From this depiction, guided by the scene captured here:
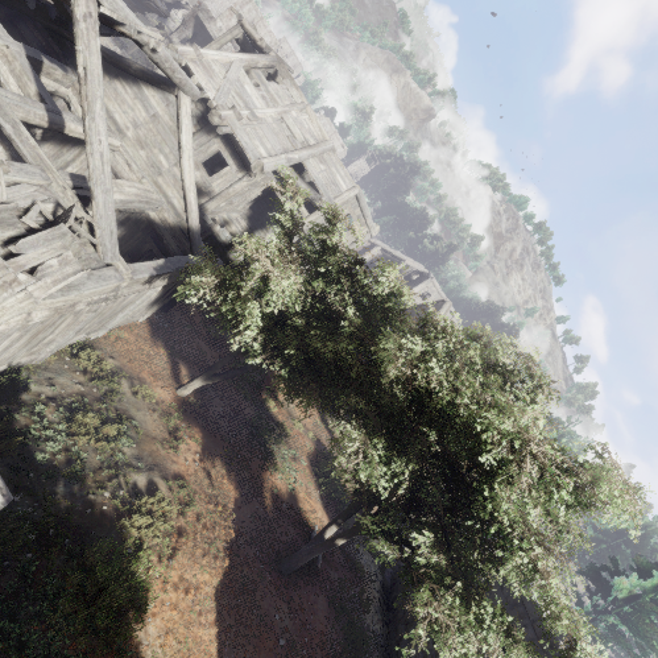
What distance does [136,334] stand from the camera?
47.2 feet

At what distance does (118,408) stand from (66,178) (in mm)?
5656

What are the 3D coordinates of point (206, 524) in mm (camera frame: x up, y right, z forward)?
(-4664, -2917, 10208)

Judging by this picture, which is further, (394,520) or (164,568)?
(394,520)

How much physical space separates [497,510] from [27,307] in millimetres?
8881

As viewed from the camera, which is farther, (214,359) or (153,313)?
(214,359)

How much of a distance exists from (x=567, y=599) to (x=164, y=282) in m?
11.7

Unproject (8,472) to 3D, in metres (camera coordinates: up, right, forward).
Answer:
(-2.66, -5.92, 7.99)

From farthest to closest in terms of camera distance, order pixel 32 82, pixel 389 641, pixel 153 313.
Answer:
pixel 153 313 → pixel 389 641 → pixel 32 82

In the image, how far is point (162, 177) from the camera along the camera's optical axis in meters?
13.4

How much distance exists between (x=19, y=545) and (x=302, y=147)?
1712cm

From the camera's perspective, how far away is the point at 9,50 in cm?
1042

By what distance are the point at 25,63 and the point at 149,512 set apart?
11.2 meters

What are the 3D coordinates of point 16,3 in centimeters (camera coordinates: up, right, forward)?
(889, -851, 1166)

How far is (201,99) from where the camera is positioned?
16.0 metres

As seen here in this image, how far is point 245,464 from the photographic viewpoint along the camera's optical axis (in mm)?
13102

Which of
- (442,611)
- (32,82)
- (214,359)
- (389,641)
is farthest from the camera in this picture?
(214,359)

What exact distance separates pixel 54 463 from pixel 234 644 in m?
5.20

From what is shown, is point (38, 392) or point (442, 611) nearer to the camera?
point (442, 611)

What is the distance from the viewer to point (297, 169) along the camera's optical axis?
2076 cm

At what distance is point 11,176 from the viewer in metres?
8.02

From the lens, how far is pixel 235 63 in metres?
17.0

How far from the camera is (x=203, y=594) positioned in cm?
884
